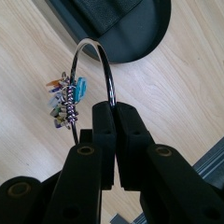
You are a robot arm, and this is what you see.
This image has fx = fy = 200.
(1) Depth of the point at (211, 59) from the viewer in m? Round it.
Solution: About 0.37 m
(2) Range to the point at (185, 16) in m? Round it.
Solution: About 0.35 m
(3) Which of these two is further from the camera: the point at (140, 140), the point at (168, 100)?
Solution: The point at (168, 100)
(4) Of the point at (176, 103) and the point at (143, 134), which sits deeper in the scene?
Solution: The point at (176, 103)
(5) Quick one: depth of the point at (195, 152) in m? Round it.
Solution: About 0.40 m
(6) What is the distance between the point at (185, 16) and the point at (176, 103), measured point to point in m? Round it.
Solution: About 0.14 m
